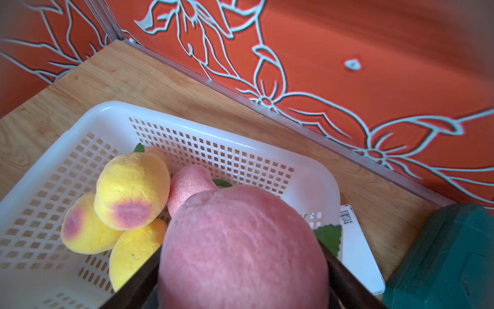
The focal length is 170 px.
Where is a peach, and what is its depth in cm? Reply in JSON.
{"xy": [88, 236], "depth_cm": 20.4}
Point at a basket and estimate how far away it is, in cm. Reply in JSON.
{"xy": [50, 277], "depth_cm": 22.8}
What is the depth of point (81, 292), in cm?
24.1
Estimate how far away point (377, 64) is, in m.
0.23
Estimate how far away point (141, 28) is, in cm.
45.2
